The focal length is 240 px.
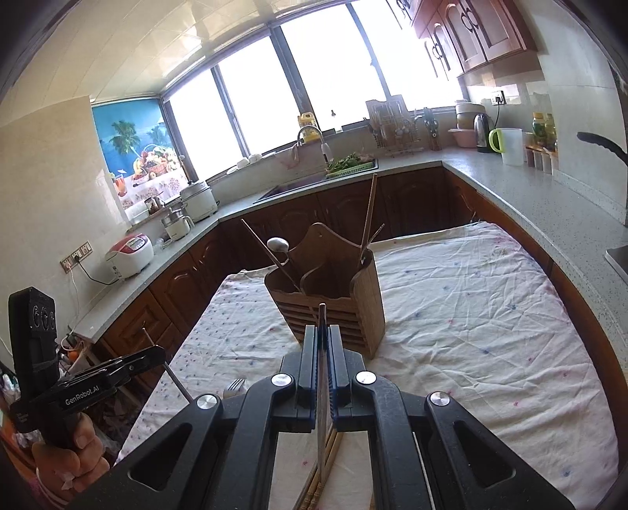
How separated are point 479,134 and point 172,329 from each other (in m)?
1.953

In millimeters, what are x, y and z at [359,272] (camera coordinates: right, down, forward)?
(48, 3, 287)

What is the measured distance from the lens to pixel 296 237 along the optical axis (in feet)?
4.865

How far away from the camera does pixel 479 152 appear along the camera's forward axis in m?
1.012

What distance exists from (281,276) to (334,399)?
0.985 ft

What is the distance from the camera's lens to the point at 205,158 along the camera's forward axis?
2050 mm

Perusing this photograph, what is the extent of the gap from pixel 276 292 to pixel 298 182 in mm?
1551

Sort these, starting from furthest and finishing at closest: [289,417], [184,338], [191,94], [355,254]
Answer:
1. [191,94]
2. [184,338]
3. [355,254]
4. [289,417]

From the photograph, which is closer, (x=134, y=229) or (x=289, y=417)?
(x=289, y=417)

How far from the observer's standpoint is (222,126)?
1847 millimetres

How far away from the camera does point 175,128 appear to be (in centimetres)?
184.0

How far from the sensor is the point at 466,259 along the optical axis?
43.3 centimetres

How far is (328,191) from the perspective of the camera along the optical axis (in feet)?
4.185

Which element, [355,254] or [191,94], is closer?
[355,254]

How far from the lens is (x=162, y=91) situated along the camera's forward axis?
1.580 metres

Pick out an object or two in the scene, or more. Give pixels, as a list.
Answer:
- slim chopstick (322, 432)

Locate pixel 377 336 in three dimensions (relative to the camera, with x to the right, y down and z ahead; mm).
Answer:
(86, 98, 340)

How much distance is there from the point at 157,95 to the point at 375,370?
2918 mm
